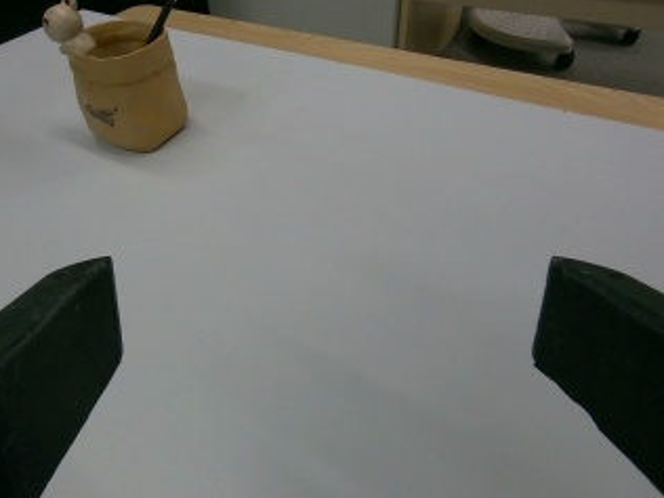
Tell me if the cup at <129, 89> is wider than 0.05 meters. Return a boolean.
true
